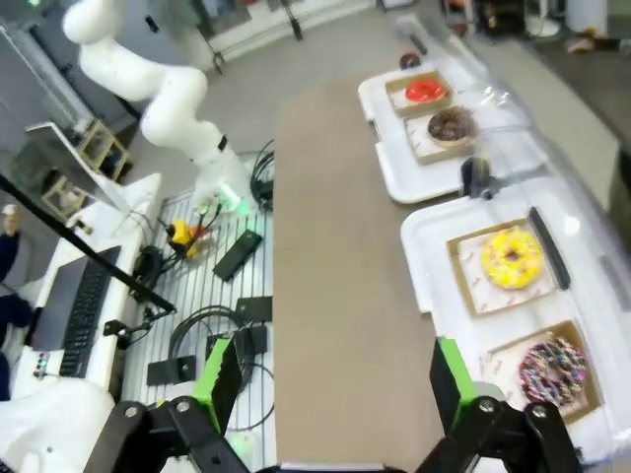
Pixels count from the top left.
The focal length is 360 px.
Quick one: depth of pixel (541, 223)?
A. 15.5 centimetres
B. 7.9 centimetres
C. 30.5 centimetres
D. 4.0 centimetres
C. 30.5 centimetres

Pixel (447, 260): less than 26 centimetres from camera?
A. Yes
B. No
B. No

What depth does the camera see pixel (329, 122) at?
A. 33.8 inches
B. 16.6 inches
A. 33.8 inches

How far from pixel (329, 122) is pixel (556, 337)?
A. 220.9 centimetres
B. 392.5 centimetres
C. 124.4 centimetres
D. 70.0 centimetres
D. 70.0 centimetres

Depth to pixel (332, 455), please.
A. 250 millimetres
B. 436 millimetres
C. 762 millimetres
B. 436 millimetres

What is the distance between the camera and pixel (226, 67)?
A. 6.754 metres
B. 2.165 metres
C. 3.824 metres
C. 3.824 metres

